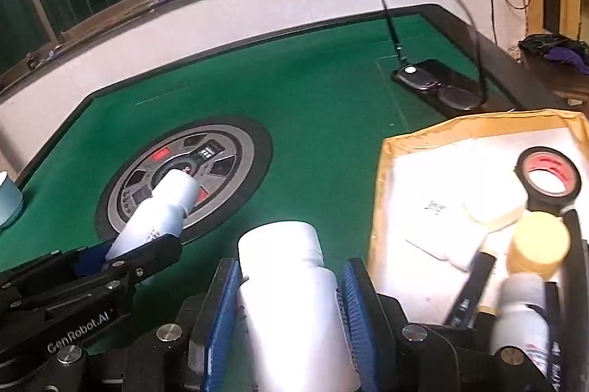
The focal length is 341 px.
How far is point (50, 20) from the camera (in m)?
1.249
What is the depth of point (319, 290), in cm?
10.5
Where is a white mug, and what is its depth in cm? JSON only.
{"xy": [0, 200], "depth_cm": 39.5}
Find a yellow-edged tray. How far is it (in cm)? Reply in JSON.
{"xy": [382, 208], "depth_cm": 22.5}
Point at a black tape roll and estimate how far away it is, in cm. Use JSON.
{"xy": [549, 177], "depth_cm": 20.5}
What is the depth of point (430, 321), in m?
0.183
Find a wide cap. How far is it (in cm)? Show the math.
Position in the image: (281, 249)
Endpoints: (238, 255), (319, 240)
Apparent size = sqrt((319 - 238)**2 + (255 - 240)**2) = 82 px
True size ~ 3.0 cm
Distance = focal length * true size / apparent size = 341 * 3.0 / 82 = 12.5 cm
